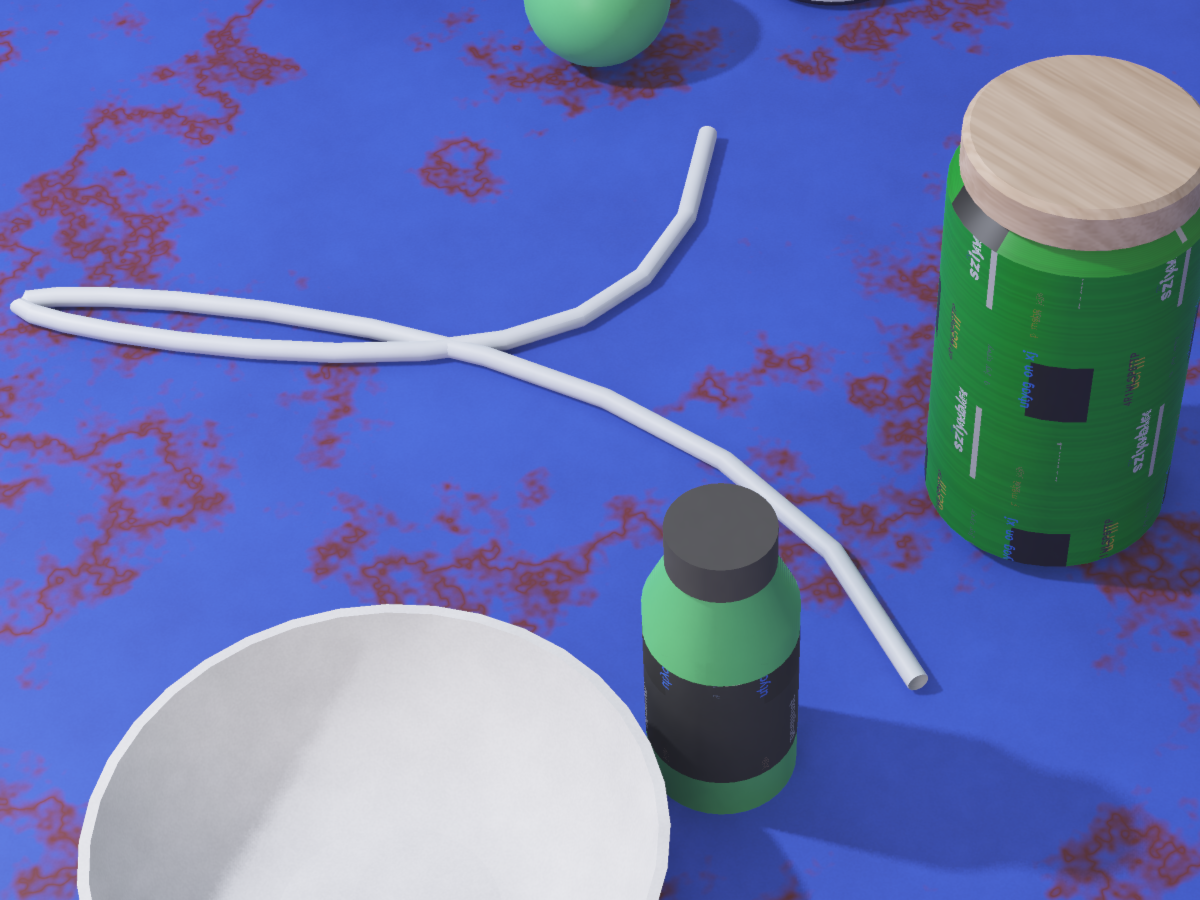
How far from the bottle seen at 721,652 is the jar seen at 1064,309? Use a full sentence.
In the real scene, the jar seen at 1064,309 and the bottle seen at 721,652 are separated by 13.2 cm, point to point.

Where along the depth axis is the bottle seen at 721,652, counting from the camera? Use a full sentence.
From the viewpoint of this photo, the bottle seen at 721,652 is 70.1 cm away.

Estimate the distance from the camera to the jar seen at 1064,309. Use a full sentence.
From where the picture was taken, the jar seen at 1064,309 is about 72.4 cm away.

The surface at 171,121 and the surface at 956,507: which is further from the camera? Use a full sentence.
Between the surface at 171,121 and the surface at 956,507, the object deeper in the scene is the surface at 171,121.

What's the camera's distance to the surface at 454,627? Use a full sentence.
The camera sees the surface at 454,627 at a depth of 74.6 cm.

